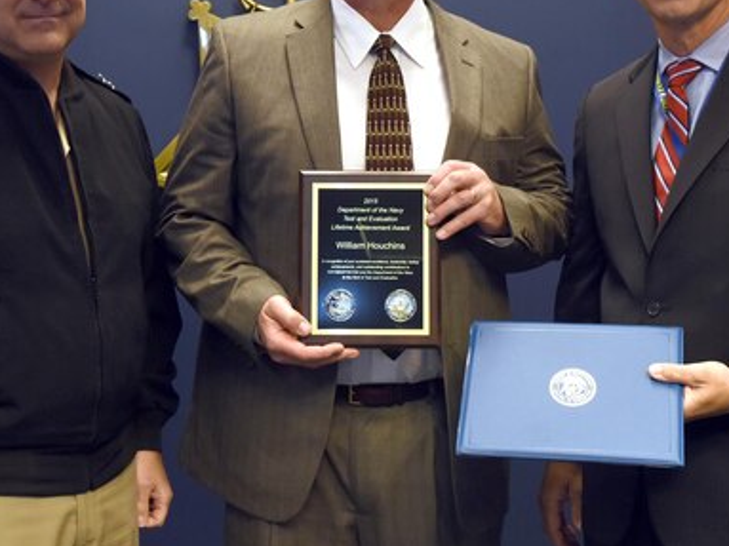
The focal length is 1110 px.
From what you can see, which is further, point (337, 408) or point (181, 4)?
point (181, 4)

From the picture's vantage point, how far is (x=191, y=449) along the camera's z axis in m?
2.12

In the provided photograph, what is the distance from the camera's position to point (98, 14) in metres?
3.41

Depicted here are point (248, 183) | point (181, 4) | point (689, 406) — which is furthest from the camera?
point (181, 4)

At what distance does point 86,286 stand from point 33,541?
0.42 metres

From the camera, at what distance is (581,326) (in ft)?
5.99

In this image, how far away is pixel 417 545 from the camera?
80.0 inches

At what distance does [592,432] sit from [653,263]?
34cm

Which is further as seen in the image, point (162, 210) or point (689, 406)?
point (162, 210)

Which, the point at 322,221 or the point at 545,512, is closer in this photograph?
the point at 322,221

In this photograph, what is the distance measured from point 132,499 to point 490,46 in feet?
3.58

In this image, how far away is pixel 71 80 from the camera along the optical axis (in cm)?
201

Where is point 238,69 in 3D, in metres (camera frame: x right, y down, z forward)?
(-0.24, -0.38, 2.06)

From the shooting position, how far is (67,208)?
1873mm

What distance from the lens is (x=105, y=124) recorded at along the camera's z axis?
6.69 feet

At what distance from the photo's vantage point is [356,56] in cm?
206

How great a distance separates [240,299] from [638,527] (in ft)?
2.59

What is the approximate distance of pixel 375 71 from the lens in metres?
2.04

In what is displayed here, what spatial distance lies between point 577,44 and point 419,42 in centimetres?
160

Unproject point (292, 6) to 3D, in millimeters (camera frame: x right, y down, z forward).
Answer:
(-144, -528, 2172)

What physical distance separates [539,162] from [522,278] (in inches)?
55.8

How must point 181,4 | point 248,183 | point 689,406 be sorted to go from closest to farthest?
point 689,406, point 248,183, point 181,4

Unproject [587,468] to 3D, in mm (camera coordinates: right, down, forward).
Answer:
(402, 352, 2021)
